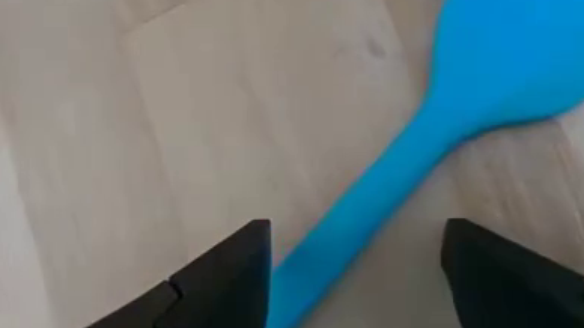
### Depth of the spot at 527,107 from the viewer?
around 3.7 inches

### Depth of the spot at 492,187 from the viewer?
around 3.9 inches

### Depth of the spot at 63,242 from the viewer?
around 5.0 inches

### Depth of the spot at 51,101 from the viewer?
around 5.1 inches

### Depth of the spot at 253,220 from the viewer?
around 4.1 inches

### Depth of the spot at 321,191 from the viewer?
around 4.2 inches

